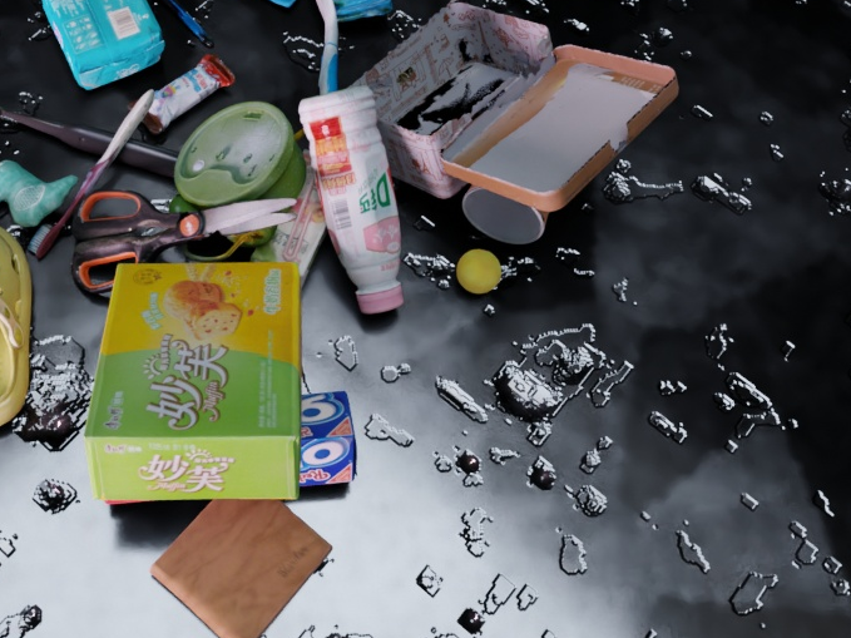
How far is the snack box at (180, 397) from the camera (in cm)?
91.3
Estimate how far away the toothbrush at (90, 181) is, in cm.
105.6
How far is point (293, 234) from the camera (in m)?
1.03
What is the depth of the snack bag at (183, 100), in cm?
111.5
